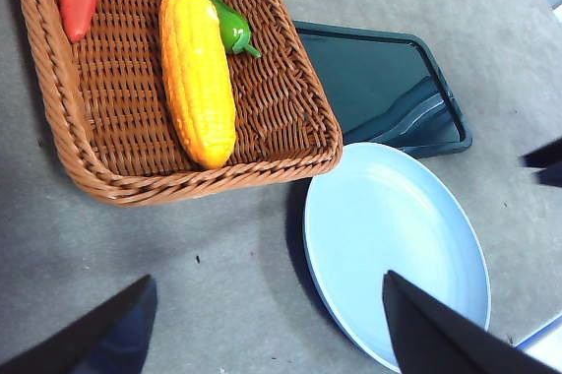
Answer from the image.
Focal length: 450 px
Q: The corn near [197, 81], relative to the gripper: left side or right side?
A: left
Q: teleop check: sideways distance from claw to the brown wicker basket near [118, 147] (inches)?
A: left by 4.1 inches
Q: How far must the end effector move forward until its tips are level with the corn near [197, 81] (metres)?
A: 0.200 metres
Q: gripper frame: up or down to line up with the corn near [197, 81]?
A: up
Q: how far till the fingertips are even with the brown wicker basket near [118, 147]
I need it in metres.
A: 0.185 metres
